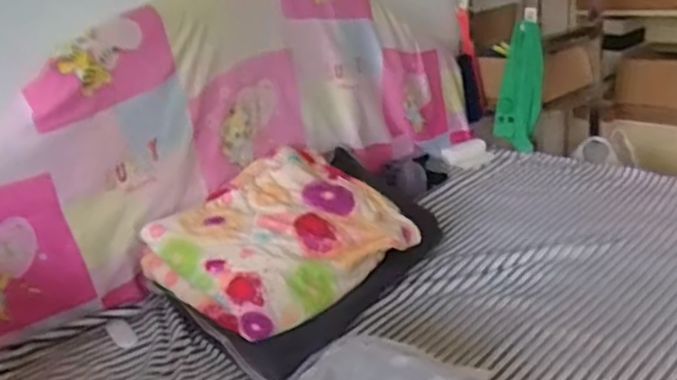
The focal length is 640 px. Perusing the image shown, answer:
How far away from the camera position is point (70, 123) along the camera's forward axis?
1.15 meters

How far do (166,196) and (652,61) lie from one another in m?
1.86

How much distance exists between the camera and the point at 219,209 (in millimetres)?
1268

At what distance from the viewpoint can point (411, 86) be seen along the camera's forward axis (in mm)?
1737

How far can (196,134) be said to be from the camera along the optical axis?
52.26 inches

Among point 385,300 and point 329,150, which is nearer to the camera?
point 385,300

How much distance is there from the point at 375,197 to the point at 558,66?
1.05 m

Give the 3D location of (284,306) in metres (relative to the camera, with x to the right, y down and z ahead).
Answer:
(-0.095, 0.203, 1.115)

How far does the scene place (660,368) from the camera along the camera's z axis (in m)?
1.05

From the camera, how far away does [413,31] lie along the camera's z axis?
5.806ft

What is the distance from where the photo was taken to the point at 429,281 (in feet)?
4.40

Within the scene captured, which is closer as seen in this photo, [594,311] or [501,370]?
[501,370]

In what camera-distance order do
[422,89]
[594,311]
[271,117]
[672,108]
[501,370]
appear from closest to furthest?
[501,370] → [594,311] → [271,117] → [422,89] → [672,108]

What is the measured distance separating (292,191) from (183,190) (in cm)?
23.7

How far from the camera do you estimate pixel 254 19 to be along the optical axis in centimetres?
135.2

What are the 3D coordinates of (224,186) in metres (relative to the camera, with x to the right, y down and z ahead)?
(-0.246, -0.008, 1.376)

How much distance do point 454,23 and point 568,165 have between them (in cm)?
52.9

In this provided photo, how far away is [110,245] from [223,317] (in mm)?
294

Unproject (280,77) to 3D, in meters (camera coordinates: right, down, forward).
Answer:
(-0.130, -0.255, 1.440)

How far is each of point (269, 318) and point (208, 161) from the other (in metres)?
0.43

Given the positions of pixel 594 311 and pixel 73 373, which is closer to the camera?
pixel 73 373

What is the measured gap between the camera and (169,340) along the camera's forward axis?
46.96 inches

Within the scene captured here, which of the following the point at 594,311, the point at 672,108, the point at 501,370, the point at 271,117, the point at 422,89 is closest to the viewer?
the point at 501,370
